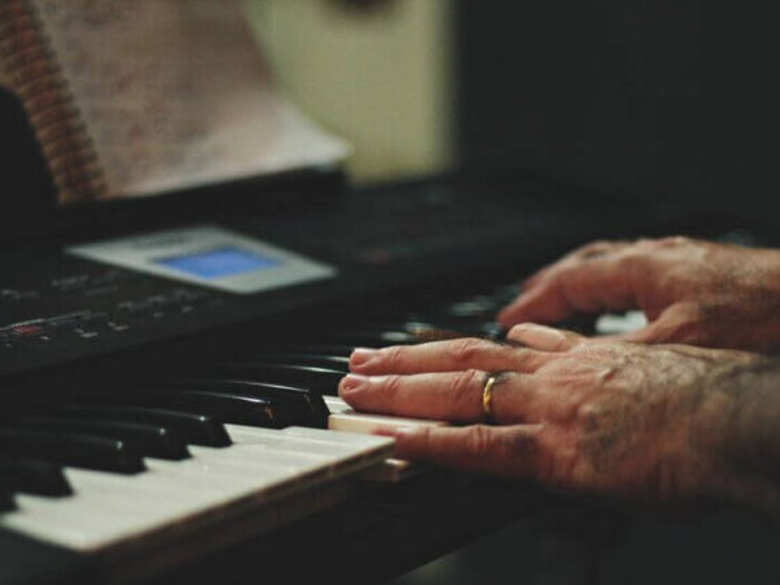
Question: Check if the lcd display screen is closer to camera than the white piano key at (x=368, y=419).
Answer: No

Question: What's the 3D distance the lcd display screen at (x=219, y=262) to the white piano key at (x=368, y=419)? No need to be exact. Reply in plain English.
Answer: 215 mm

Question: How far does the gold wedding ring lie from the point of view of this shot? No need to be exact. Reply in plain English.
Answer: Roughly 770 mm from the viewpoint.

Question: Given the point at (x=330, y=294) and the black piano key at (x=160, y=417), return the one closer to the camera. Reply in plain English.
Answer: The black piano key at (x=160, y=417) is closer.

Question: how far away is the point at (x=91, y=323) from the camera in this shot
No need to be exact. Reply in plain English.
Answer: Depth: 797 mm.

